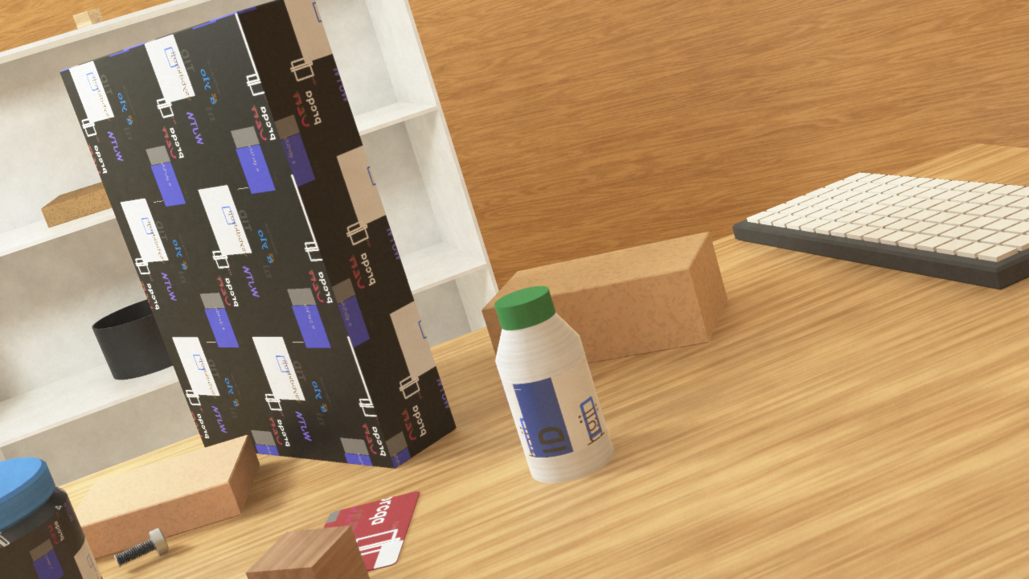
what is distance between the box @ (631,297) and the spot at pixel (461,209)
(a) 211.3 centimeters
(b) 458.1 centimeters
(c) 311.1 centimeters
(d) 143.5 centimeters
d
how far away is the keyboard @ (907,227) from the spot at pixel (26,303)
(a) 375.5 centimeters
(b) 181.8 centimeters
b
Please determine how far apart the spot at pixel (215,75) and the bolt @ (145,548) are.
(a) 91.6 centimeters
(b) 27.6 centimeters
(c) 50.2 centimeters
b
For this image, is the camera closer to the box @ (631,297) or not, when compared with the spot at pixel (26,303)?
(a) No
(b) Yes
b
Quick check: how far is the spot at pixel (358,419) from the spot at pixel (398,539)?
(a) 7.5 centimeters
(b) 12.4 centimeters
b
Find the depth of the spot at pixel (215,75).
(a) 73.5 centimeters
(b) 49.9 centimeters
a
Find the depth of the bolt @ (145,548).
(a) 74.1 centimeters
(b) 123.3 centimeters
a
